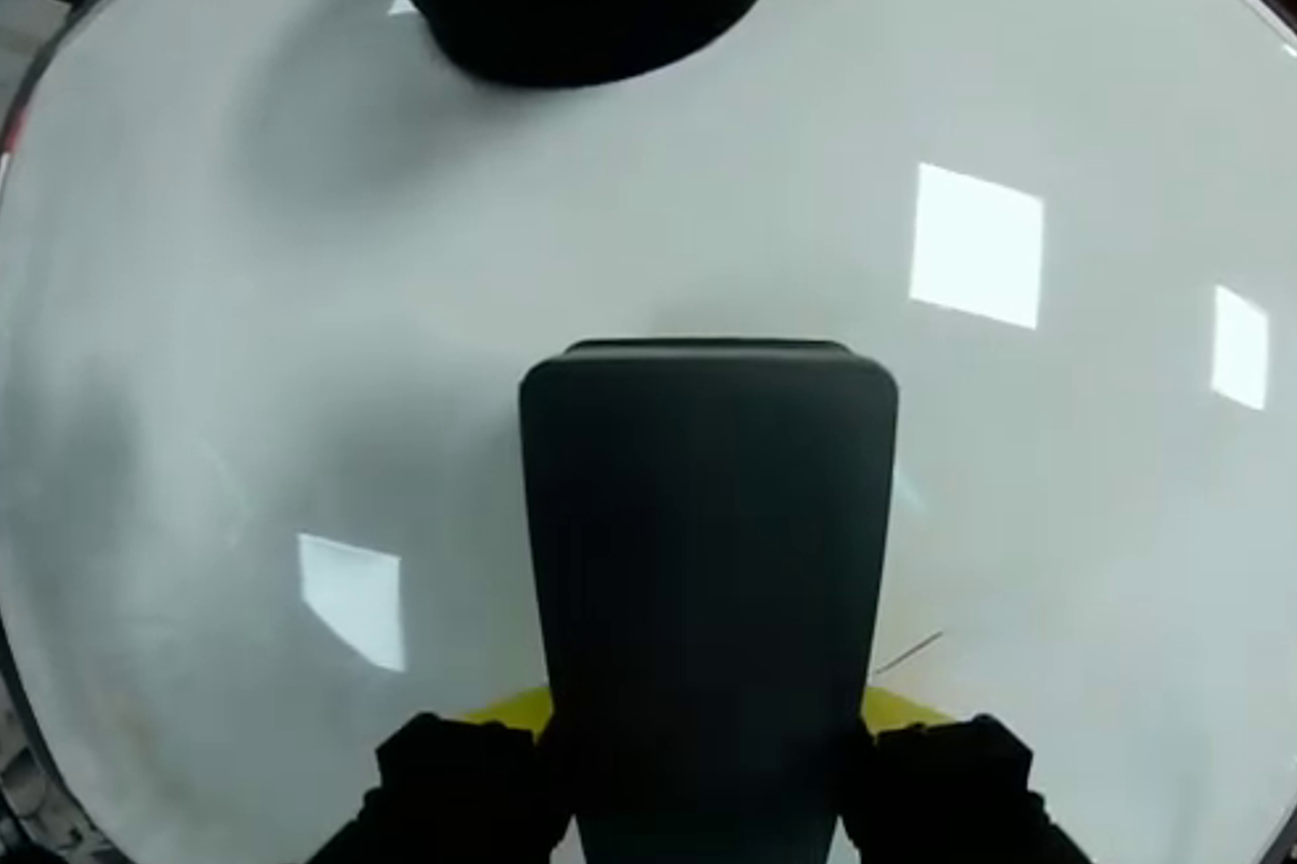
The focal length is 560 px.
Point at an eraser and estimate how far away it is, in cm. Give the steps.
Pixel: (709, 609)
Opposite edges: (542, 624), (873, 624)
Size in the image = 873 - 542 = 331 px
True size ≈ 4.9 cm
Distance from the camera = focal length * true size / size in the image = 560 * 4.9 / 331 = 8.3 cm
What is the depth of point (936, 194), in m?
0.095
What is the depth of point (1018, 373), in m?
0.101
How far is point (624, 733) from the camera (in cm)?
8.2
